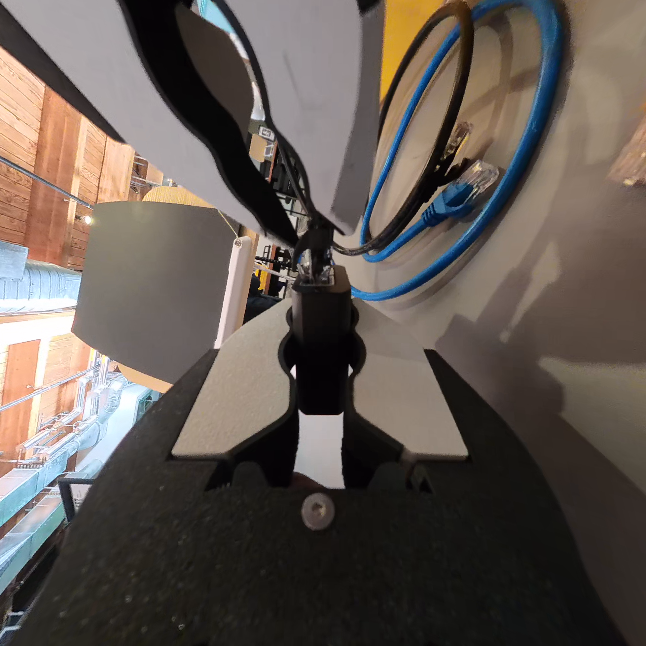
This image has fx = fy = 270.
the small black switch at 321,349 distance to camera (centimetres) = 9.8
point 255,115 camera depth (centimetres) = 229.5
closer: point 554,213 or point 388,7 = point 554,213
deeper of point 303,429 and point 479,32 = point 303,429
depth to point 256,222 (centimetres) = 8.8
